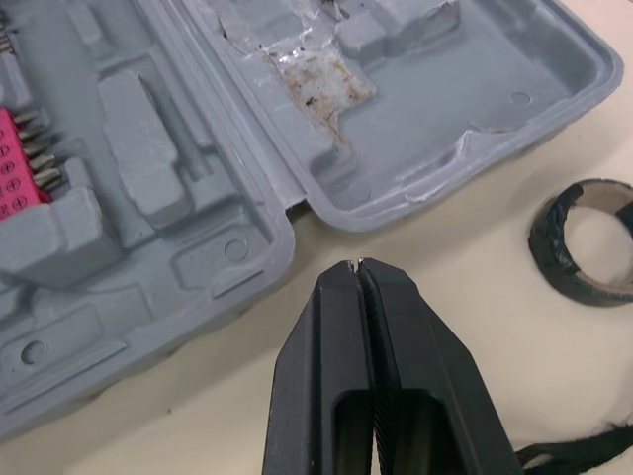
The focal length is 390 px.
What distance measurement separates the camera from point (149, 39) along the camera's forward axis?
0.17 m

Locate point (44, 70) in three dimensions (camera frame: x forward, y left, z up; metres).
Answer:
(0.164, 0.117, 0.071)

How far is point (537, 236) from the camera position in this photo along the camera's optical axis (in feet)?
0.45

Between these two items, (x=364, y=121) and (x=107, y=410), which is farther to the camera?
(x=364, y=121)

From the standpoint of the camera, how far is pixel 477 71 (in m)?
0.16

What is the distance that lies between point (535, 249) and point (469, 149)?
4.5 centimetres

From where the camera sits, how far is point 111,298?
0.13m

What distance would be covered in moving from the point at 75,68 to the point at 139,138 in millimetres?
64

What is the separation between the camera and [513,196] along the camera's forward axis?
5.74 inches

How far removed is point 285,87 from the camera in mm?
144

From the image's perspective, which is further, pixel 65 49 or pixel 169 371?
pixel 65 49

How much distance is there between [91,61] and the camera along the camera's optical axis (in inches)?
6.59

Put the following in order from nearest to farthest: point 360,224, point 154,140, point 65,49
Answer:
point 360,224
point 154,140
point 65,49

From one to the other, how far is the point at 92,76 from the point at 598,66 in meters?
0.20

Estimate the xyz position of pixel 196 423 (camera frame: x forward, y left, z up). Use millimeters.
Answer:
(118, 37, -57)

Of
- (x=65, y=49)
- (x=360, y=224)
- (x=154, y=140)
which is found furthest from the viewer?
(x=65, y=49)

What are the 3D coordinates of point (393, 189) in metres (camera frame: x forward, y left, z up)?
(0.130, -0.025, 0.016)

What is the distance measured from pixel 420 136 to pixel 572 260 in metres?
0.07

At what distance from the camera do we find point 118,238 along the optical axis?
0.429 ft

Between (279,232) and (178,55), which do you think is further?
(178,55)

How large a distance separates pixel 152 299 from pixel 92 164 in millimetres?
60

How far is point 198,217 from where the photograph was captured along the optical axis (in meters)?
0.13

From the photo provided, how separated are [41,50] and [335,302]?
185 millimetres
